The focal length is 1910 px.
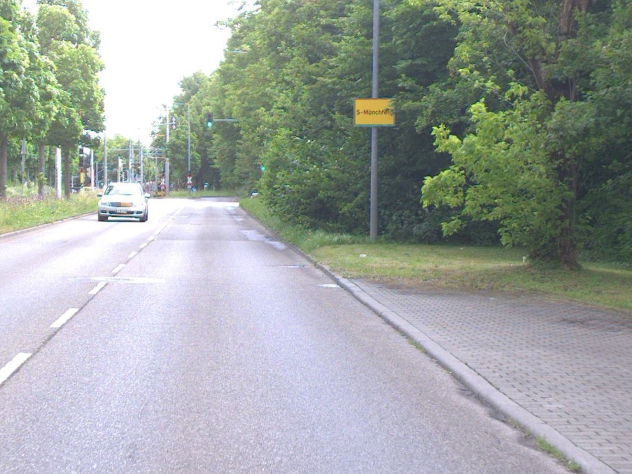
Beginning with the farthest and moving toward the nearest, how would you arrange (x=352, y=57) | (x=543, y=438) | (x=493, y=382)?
(x=352, y=57) > (x=493, y=382) > (x=543, y=438)

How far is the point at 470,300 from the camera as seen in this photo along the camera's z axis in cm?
2441

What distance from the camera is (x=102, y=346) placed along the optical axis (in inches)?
698

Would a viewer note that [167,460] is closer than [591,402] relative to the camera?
Yes

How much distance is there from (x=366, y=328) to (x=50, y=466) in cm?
1031

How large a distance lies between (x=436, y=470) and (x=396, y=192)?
33.4m

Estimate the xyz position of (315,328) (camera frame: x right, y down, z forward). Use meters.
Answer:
(0.00, 0.97, 20.38)

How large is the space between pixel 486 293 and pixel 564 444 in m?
14.4

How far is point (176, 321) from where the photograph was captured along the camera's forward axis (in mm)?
21067

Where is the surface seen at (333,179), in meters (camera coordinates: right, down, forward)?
(0.41, -1.30, 43.80)

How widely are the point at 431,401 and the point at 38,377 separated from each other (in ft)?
10.4

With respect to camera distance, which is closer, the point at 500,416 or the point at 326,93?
the point at 500,416

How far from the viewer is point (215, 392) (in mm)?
14022

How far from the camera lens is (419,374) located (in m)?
15.5

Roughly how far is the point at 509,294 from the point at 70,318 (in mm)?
6929

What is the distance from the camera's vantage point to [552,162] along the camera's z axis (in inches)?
1114

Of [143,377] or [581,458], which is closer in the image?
[581,458]

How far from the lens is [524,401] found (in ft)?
44.6

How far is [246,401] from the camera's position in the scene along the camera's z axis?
13330 millimetres

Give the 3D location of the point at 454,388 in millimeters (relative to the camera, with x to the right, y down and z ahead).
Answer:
(1063, 1157, 14728)

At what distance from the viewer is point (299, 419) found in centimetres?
1240

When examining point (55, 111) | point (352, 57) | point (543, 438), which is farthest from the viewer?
point (55, 111)

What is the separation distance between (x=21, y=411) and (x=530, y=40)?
22.8 m
